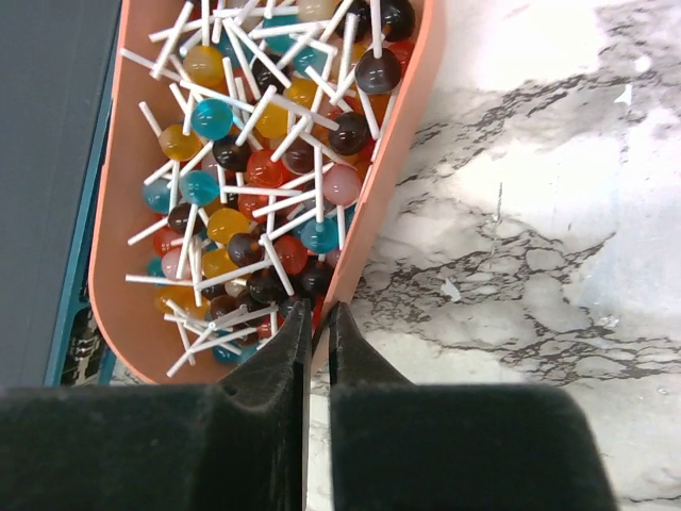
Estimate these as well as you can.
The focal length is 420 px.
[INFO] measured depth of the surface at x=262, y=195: 6 inches
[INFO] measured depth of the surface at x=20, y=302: 8 inches
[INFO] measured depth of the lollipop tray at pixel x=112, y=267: 7 inches
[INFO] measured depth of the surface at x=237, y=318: 7 inches
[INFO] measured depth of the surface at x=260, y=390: 3 inches
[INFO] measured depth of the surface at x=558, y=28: 5 inches
